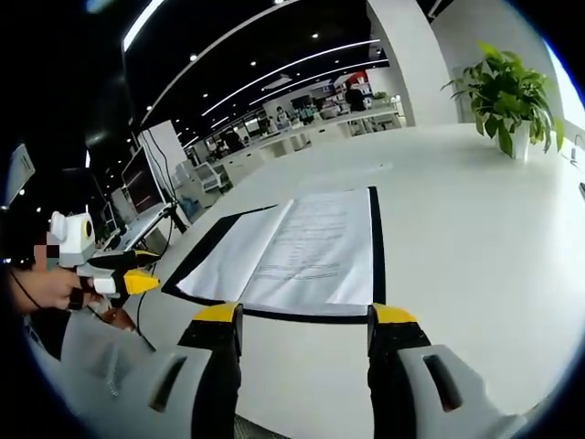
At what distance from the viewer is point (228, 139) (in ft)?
14.71

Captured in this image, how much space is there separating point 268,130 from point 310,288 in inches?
226.12

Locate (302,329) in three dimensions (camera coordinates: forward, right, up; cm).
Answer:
(19.9, 0.2, -12.3)

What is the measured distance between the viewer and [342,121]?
7.126 feet

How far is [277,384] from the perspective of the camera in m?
0.15

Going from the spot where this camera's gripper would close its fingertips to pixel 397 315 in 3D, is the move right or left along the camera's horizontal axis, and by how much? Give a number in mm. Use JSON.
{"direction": "right", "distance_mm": 46}

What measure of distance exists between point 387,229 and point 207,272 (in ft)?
1.15

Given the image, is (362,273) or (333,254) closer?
(362,273)

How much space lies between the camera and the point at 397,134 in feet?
2.52

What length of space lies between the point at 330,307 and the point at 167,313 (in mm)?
330

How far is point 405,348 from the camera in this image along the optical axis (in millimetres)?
57

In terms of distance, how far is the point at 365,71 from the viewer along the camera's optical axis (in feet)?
14.89

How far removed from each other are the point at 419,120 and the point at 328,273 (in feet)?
9.22

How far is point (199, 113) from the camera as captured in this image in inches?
170.91

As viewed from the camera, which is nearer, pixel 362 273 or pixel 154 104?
pixel 362 273

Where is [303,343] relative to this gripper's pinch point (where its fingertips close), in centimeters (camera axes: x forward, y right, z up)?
(5.7, 0.0, -7.0)

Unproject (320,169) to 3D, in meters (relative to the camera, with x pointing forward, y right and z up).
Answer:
(0.665, 0.071, 0.191)

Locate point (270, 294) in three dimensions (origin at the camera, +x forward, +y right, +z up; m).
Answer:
(0.246, -0.041, -0.097)

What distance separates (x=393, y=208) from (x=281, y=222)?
8.97 inches

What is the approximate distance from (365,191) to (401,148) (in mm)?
347

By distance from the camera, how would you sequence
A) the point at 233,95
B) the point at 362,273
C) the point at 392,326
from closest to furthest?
the point at 392,326
the point at 362,273
the point at 233,95

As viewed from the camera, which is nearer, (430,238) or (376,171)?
(430,238)

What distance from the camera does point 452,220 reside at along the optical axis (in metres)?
0.24

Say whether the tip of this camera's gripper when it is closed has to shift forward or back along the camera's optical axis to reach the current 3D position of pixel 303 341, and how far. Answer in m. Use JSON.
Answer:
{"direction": "forward", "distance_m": 0.059}

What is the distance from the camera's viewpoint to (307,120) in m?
5.29

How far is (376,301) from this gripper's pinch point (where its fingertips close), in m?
0.11

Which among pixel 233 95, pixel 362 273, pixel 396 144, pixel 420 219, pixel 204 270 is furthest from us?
pixel 233 95
